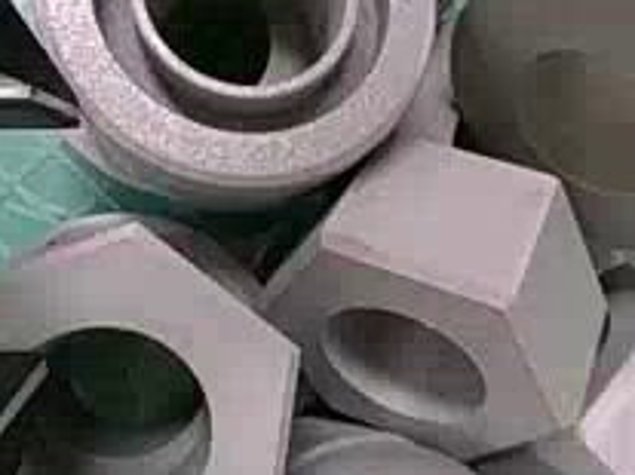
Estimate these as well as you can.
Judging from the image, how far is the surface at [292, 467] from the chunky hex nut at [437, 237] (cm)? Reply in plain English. Straight-line distance, the surface at [292, 467] to the chunky hex nut at [437, 237]: 7.9cm.
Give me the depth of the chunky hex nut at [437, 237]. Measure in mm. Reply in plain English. The chunky hex nut at [437, 237] appears at a camera distance of 166mm.
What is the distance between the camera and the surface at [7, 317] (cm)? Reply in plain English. From where the picture was taken, the surface at [7, 317] is about 15.1cm away.
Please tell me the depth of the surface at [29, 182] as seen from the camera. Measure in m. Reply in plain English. The distance between the lens and the surface at [29, 182] is 0.249m.
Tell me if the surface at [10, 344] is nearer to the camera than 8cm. No.
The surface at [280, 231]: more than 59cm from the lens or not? No.
